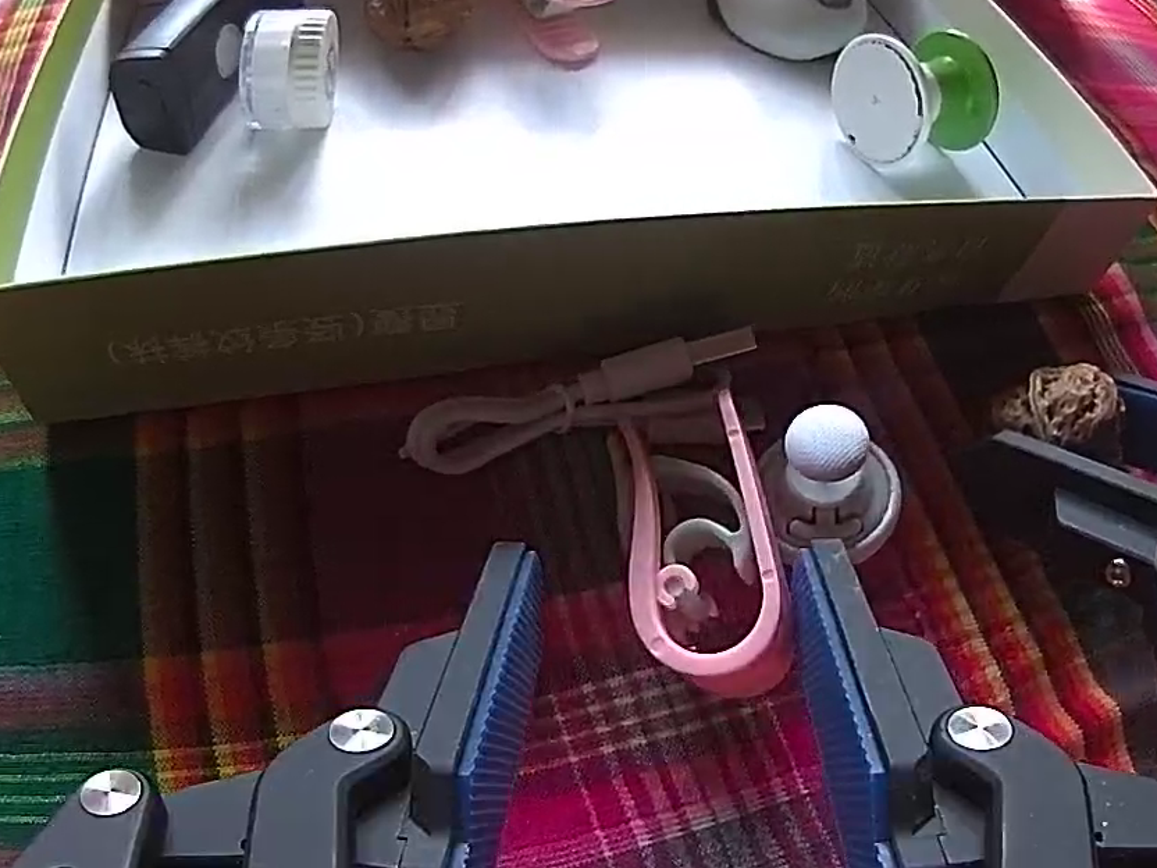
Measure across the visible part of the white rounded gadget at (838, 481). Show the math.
Real span ≈ 2.4 cm
Endpoints: (761, 463), (902, 496)
Apparent span = √((902 − 761)² + (496 − 463)²) = 145 px
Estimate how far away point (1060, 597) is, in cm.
14.8
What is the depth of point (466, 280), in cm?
12.9
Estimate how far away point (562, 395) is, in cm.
14.2
